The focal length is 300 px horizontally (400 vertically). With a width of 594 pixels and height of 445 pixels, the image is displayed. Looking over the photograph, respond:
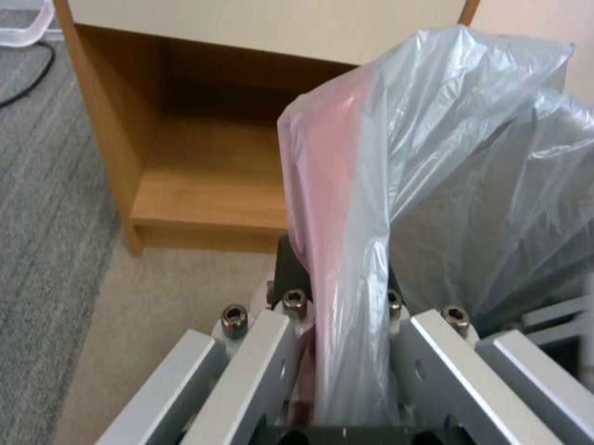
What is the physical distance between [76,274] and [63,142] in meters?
0.24

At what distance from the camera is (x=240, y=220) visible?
18.07 inches

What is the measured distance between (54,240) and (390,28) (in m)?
0.53

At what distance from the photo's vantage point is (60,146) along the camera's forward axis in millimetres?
570

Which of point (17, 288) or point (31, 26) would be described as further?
point (31, 26)

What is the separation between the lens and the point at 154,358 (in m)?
0.41

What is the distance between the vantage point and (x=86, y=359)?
1.298 ft

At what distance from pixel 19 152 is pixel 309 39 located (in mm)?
577

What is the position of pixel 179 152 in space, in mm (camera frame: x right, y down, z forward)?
(-198, -89, 508)

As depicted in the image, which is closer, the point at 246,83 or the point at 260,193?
the point at 260,193

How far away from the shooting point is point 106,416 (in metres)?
0.37

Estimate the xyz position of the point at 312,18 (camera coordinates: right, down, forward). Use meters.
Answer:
(0.014, -0.146, 0.285)

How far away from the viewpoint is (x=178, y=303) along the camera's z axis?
1.489 feet

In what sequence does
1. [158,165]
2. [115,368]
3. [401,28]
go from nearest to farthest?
[401,28] → [115,368] → [158,165]

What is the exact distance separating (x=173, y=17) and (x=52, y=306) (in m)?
0.36

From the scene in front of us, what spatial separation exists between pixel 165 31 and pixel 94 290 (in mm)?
319

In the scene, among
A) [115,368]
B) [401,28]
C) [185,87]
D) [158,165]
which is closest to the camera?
[401,28]

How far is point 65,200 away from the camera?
513 millimetres

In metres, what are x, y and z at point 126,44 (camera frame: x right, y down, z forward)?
(-0.221, -0.174, 0.388)

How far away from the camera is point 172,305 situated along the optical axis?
1.480 feet

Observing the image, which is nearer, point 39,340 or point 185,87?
point 39,340

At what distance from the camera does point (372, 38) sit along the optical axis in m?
0.30

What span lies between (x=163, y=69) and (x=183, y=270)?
28.4 centimetres
